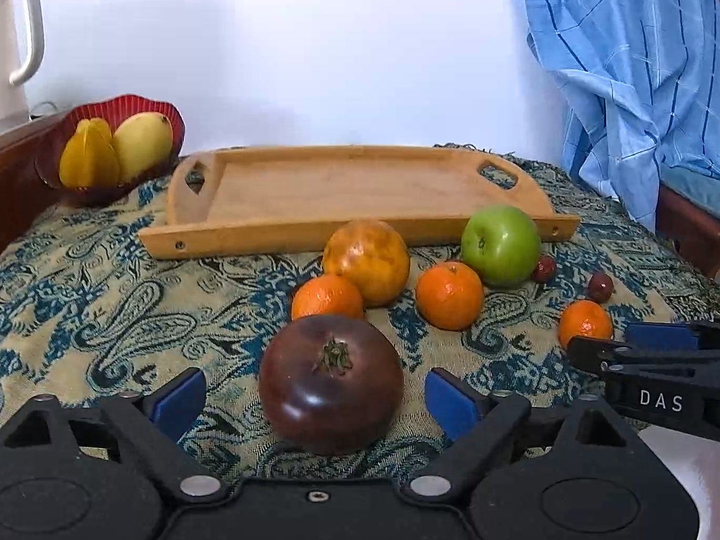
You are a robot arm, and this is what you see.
Relative to the paisley cloth seen at 75,314, the dark purple tomato-like fruit seen at 329,378 is on the right in the image.
direction to move the dark purple tomato-like fruit seen at 329,378 to reach the red bowl seen at 116,110, left or right: left
versus the paisley cloth seen at 75,314, the red bowl seen at 116,110 in camera depth: farther
toward the dark purple tomato-like fruit seen at 329,378, the camera-relative depth direction for the red bowl seen at 116,110: closer
